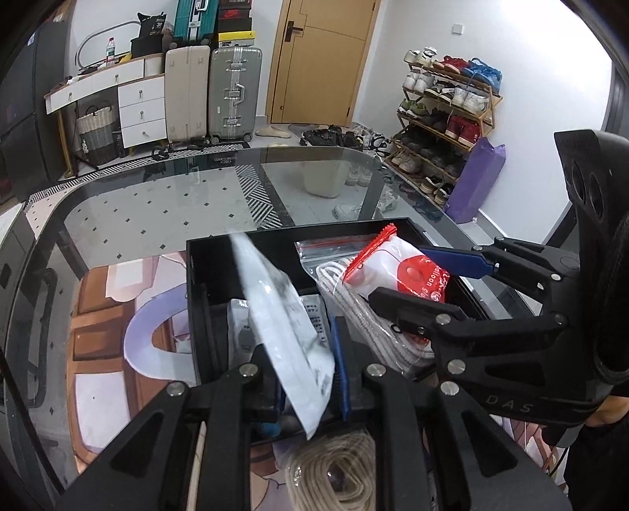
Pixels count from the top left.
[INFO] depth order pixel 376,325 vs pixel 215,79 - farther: Pixel 215,79.
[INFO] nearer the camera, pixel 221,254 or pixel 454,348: Pixel 454,348.
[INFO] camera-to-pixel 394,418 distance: 54 mm.
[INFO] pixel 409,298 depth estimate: 117 mm.
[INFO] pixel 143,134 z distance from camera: 1191 mm.
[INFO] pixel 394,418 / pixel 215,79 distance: 1772 mm.
